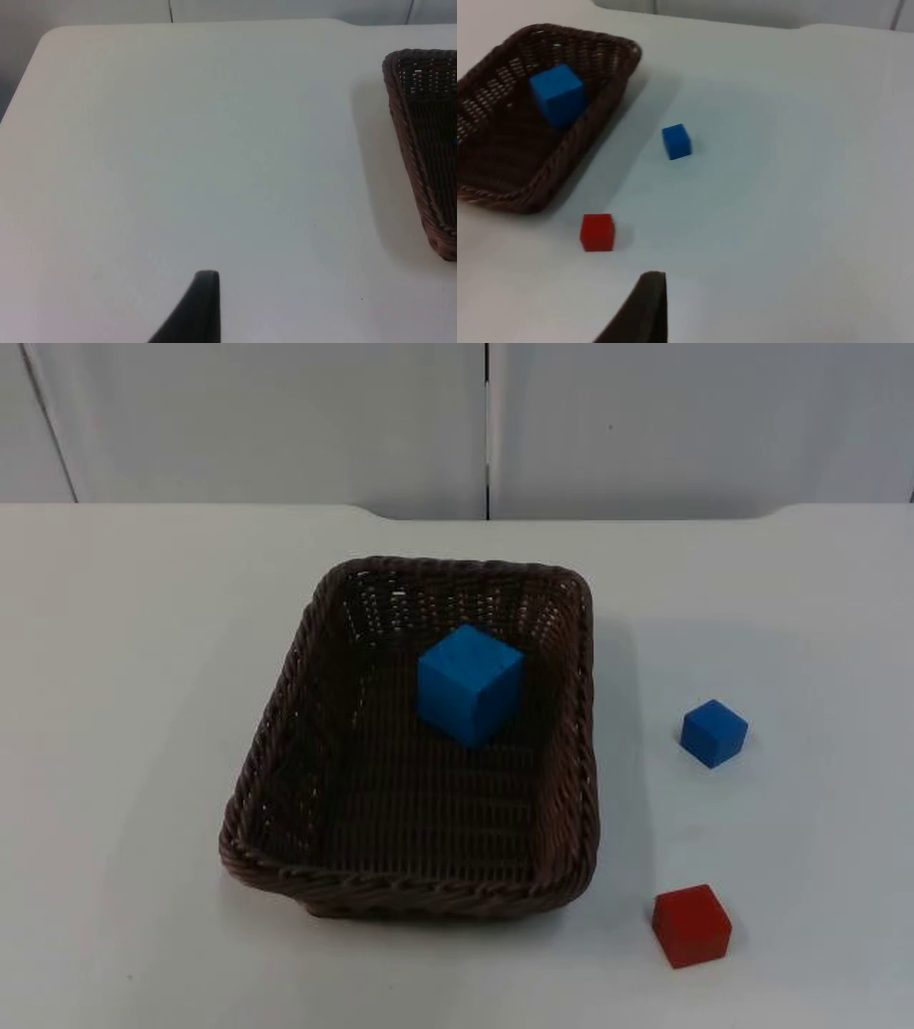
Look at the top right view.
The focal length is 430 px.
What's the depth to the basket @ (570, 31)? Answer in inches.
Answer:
About 24.3 in.
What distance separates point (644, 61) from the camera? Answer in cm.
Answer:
Somewhere near 67.9 cm.
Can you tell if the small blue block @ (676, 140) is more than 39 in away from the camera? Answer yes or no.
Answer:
no
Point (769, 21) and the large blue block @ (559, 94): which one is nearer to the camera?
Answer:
The large blue block @ (559, 94) is the nearer one.
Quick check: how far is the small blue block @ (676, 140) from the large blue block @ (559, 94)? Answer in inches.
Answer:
The distance is about 6.0 in.
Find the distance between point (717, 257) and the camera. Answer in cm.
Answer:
The depth is 44.5 cm.
